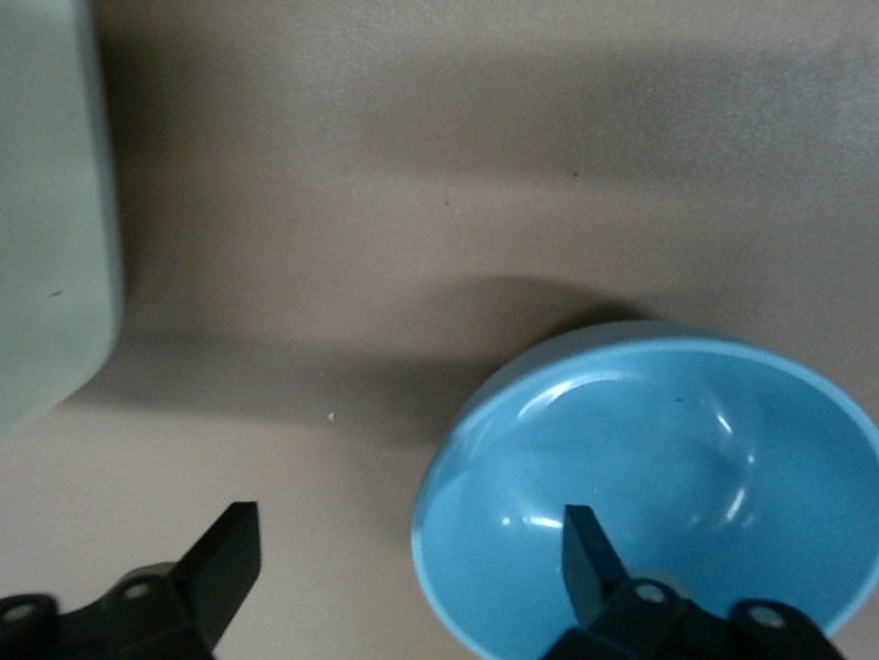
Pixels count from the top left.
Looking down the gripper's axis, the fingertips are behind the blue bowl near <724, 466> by 25 mm.
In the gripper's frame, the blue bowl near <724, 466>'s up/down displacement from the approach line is 14 mm up.
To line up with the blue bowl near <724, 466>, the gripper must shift right.
